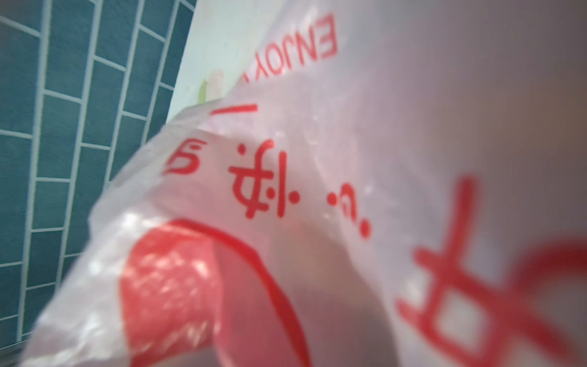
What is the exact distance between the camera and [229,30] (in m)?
0.245

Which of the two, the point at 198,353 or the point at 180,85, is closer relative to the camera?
the point at 198,353

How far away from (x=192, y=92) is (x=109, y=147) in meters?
0.192

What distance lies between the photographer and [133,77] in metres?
0.328

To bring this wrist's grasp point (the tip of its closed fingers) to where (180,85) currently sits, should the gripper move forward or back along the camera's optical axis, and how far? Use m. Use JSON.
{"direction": "forward", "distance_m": 0.217}

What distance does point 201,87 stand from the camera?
276 mm

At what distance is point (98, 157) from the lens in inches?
13.63

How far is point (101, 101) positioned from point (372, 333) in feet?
1.457

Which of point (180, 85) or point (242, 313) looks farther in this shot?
point (180, 85)

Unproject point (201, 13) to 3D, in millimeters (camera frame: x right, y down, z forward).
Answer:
(-133, -230, 284)

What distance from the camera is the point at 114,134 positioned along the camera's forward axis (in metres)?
0.346

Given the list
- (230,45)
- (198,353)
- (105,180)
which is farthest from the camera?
(105,180)

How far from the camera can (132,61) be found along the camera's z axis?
31.8 cm

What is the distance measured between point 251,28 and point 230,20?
46 millimetres

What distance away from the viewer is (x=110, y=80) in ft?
1.022

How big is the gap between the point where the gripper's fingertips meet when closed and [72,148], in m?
0.431

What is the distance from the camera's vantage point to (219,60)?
0.255m

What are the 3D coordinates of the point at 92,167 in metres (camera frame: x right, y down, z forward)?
(-0.348, -0.038, 0.347)

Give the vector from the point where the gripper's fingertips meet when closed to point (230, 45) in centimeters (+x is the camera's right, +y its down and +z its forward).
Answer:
(-7.9, -21.3, 14.9)

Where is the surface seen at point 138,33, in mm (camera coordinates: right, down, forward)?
(-238, -222, 308)

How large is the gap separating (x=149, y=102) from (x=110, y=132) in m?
0.078

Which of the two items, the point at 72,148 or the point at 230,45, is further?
the point at 72,148

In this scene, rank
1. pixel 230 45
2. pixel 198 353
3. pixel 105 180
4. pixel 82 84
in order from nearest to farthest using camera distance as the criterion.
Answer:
pixel 198 353 < pixel 230 45 < pixel 82 84 < pixel 105 180

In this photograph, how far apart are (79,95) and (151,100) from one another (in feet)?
0.288

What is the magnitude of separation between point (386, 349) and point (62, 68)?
0.449 m

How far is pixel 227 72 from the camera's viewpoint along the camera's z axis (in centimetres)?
24.4
